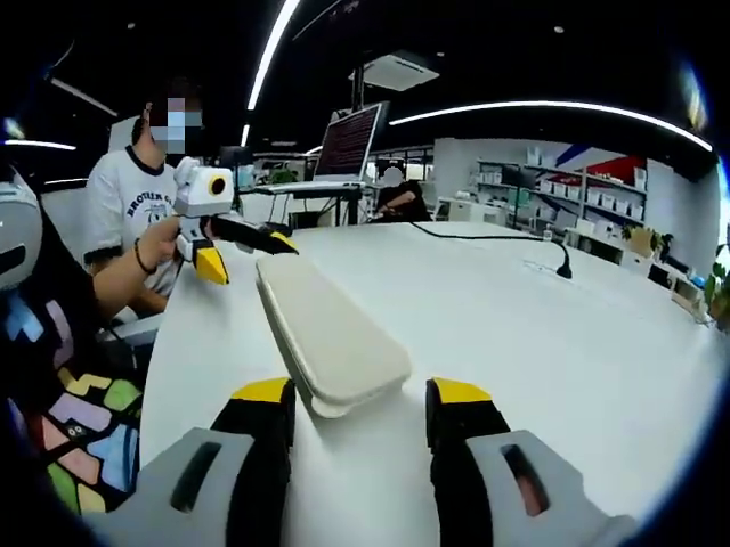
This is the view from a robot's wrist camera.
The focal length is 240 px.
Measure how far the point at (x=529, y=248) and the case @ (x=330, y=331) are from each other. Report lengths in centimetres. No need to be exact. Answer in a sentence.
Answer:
My estimate is 66 centimeters.
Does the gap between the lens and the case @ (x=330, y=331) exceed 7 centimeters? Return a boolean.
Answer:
True
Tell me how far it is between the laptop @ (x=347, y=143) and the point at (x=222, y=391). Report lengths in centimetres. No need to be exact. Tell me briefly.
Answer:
Close to 75 centimeters.
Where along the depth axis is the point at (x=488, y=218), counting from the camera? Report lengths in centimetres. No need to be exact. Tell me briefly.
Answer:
329 centimeters or so.
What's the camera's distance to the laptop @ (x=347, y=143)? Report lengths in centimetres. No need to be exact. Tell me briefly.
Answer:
68 centimeters, roughly.
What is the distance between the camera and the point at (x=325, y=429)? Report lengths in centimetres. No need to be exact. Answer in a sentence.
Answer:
It's roughly 11 centimeters from the lens.
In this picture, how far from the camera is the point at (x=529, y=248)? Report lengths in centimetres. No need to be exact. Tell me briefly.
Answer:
Close to 56 centimeters.
